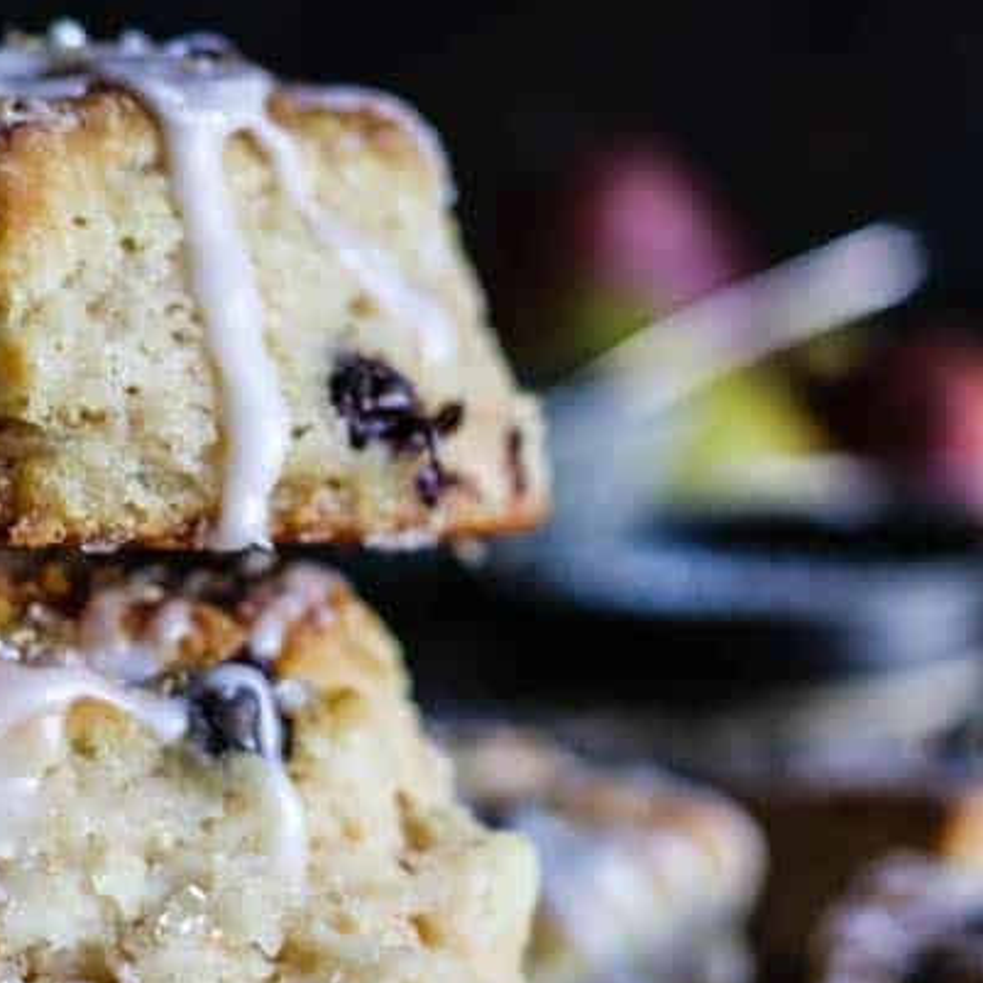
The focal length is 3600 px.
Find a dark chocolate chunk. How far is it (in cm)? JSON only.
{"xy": [394, 419], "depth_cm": 26.7}
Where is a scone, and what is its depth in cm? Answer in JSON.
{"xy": [20, 871], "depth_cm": 25.3}
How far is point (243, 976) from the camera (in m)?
0.26
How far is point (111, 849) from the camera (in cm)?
25.5
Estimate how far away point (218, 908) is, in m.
0.26
